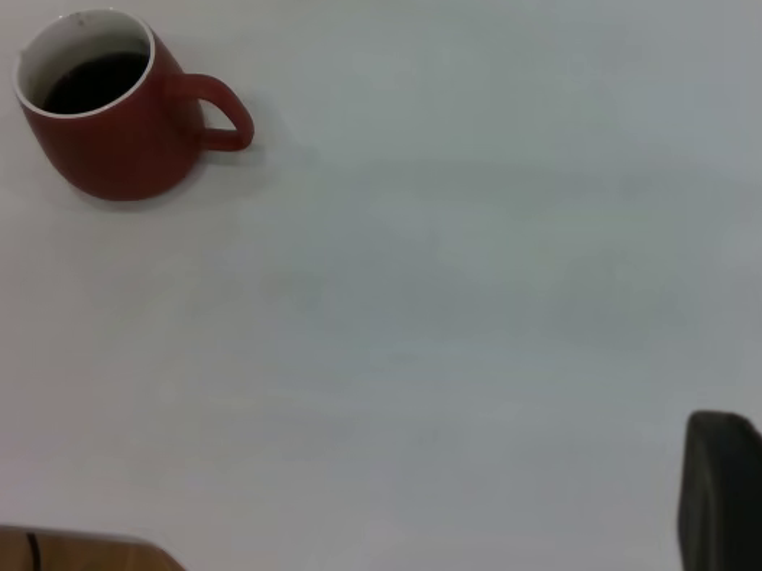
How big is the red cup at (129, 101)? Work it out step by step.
True size: about 11.8 cm
Edges: (80, 12), (175, 186)
Size in the image = sqrt((175 - 80)^2 + (186 - 12)^2) = 198 px
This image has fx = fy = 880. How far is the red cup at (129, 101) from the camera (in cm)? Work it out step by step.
Distance = focal length * true size / size in the image = 880 * 11.8 / 198 = 52.4 cm
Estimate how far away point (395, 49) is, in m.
0.637
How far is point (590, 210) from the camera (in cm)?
56.9
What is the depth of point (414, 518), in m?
0.472
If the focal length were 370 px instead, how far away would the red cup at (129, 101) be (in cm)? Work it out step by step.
Distance = focal length * true size / size in the image = 370 * 11.8 / 198 = 22.1 cm
